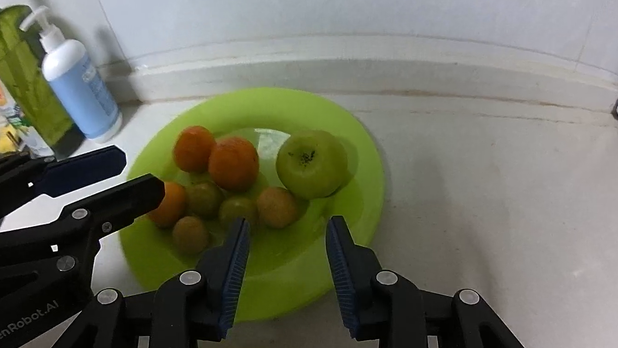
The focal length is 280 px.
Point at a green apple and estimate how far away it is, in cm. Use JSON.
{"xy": [312, 164], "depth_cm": 18.4}
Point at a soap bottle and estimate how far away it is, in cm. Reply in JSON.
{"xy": [79, 88], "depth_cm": 24.8}
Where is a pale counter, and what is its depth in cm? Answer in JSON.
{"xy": [491, 200], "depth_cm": 18.8}
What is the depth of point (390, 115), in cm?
26.9
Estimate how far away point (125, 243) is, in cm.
19.0
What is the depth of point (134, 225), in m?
0.203
